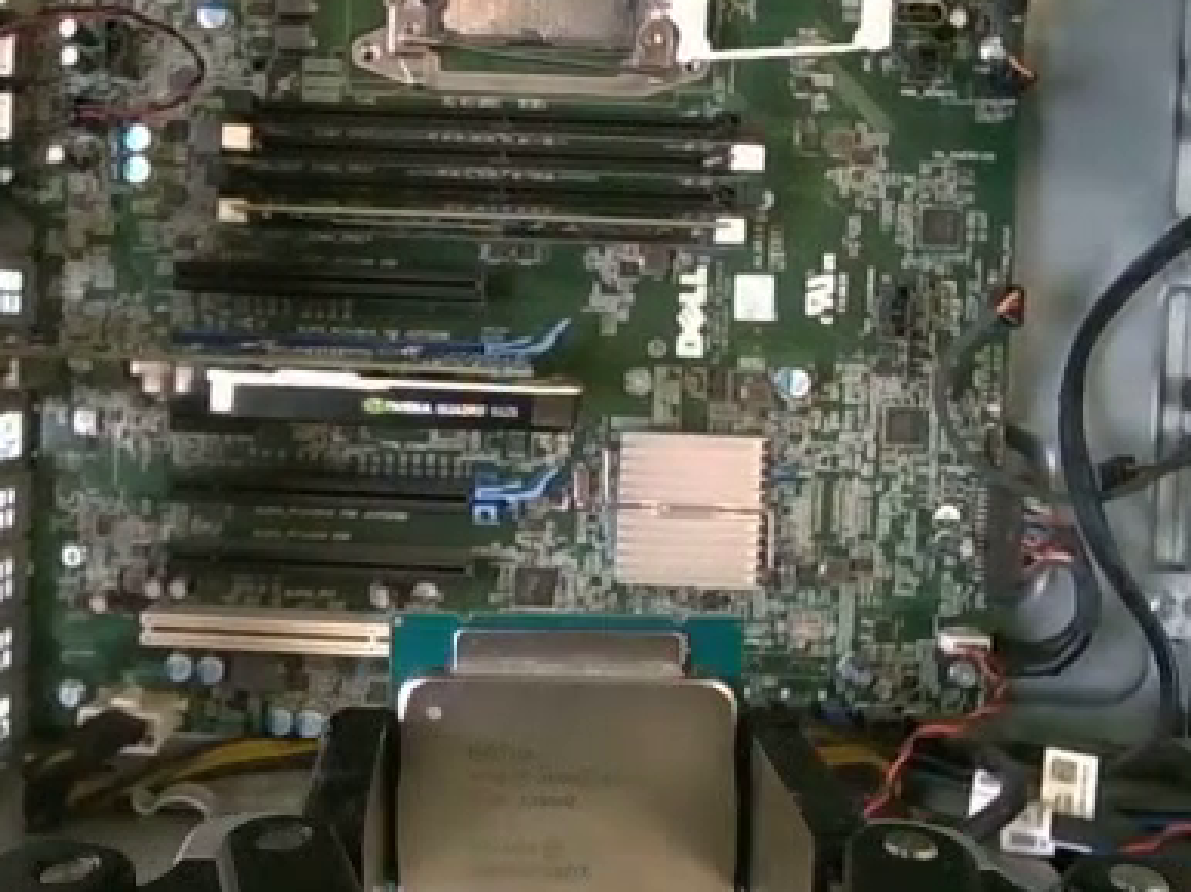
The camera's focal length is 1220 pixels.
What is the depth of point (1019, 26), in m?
0.35
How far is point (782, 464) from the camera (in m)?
0.36
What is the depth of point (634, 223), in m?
0.35
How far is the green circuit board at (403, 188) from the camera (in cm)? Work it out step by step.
Real span ≈ 28.8 cm
Opposite edges: (36, 181), (1014, 200)
Span in the image = √((1014 − 36)² + (200 − 181)²) = 978 px
Depth = focal length × real span ÷ span in the image = 1220 × 28.8 ÷ 978 = 35.9 cm
